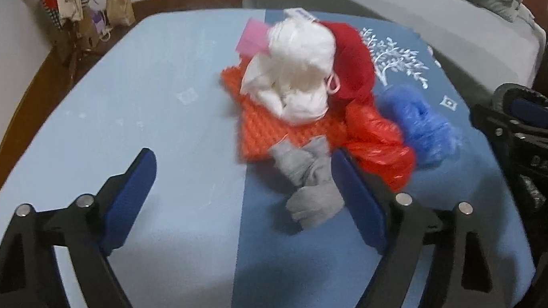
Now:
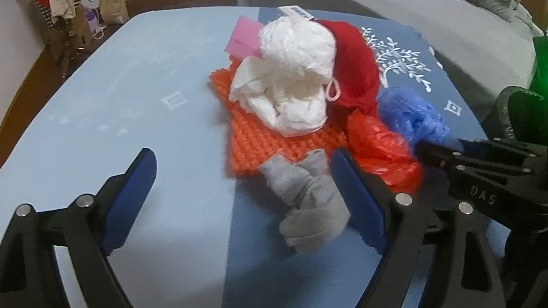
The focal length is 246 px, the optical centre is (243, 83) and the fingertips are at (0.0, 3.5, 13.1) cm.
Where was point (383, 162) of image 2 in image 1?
[377, 145]
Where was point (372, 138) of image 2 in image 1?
[367, 125]
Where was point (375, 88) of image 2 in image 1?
[371, 81]
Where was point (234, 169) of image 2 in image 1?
[245, 154]
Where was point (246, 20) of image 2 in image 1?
[255, 22]
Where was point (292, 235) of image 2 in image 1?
[298, 210]
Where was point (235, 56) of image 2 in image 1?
[245, 55]
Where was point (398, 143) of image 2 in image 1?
[391, 129]
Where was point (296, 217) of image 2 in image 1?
[301, 193]
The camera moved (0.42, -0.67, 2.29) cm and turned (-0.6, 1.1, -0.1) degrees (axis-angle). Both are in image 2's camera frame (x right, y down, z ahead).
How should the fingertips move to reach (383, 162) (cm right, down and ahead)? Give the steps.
Same point in image 1: (377, 145)
Lens distortion: too large to triangulate
Estimated depth ≈ 12.8 cm
Right of the camera ≈ 8.6 cm
Down from the camera ≈ 4.9 cm
Offset = (right, down, depth) − fingertips = (8.6, 4.9, 12.8) − (0.0, 3.5, 13.1) = (8.6, 1.4, -0.3) cm
Would the fingertips close on that exact spot? no
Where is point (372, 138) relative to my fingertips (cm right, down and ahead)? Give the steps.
Same point in image 1: (367, 125)
Lens distortion: too large to triangulate
Estimated depth ≈ 13.7 cm
Right of the camera ≈ 8.1 cm
Down from the camera ≈ 3.5 cm
Offset = (right, down, depth) − fingertips = (8.1, 3.5, 13.7) − (0.0, 3.5, 13.1) = (8.1, 0.0, 0.6) cm
Would the fingertips close on that exact spot? no
